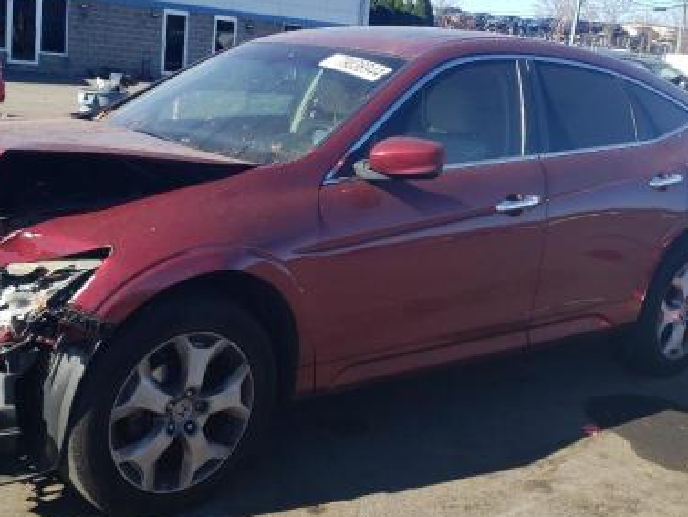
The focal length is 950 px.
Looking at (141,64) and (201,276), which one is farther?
(141,64)

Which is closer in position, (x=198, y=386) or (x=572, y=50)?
(x=198, y=386)

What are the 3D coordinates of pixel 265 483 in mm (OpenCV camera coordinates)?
(-316, 900, 3807)

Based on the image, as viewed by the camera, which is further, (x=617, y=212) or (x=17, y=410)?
(x=617, y=212)

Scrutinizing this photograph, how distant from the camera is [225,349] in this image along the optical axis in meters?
3.45

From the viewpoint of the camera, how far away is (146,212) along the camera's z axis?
3351mm

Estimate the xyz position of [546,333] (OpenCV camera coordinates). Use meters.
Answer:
(0.97, 0.36, 4.67)

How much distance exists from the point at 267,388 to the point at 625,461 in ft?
5.99

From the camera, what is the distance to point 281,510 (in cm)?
361

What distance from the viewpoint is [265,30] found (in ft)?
112

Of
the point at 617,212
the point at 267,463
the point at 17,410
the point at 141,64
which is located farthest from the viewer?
the point at 141,64

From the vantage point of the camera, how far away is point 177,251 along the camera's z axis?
325 centimetres

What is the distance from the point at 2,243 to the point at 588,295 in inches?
113

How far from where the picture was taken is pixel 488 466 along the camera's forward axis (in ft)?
13.8

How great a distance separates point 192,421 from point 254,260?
24.6 inches

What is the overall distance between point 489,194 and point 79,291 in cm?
195

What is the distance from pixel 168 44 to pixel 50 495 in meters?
30.4

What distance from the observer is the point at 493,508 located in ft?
12.6

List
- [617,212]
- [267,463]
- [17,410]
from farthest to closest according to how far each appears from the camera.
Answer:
[617,212]
[267,463]
[17,410]

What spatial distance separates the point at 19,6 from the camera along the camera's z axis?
28233 mm

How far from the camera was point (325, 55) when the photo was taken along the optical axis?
4447 millimetres

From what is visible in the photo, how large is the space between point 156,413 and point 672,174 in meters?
3.21

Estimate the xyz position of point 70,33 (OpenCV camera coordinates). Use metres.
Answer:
(-8.66, -7.11, 29.49)
